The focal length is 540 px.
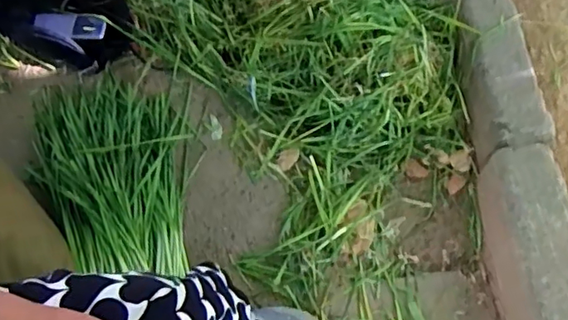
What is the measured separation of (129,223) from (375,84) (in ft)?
1.47

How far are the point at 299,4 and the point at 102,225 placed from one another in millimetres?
520

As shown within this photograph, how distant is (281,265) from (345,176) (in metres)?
0.18

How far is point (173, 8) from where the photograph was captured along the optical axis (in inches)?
40.45

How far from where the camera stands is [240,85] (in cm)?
95.5

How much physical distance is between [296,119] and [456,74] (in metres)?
0.29

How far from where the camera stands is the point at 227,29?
1013mm

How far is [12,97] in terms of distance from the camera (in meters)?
0.98

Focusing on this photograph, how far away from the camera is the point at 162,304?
0.38 metres

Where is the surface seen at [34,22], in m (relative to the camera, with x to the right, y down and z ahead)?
(-0.445, -0.245, 0.962)

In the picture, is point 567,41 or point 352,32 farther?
point 567,41

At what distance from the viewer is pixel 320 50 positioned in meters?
0.92

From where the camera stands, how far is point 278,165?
92.5 cm

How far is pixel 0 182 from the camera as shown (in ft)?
2.61

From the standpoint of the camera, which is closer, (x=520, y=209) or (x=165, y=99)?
(x=520, y=209)

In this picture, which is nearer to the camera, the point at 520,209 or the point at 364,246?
the point at 520,209

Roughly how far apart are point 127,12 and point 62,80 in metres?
0.18

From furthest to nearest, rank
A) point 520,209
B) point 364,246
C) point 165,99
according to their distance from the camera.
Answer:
point 165,99
point 364,246
point 520,209

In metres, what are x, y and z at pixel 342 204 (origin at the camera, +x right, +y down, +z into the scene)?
(0.094, 0.072, 0.880)

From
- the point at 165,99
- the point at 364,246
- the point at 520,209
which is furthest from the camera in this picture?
the point at 165,99

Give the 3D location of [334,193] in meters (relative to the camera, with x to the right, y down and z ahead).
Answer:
(0.082, 0.055, 0.891)

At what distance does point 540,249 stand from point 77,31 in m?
0.83

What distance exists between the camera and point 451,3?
0.95 meters
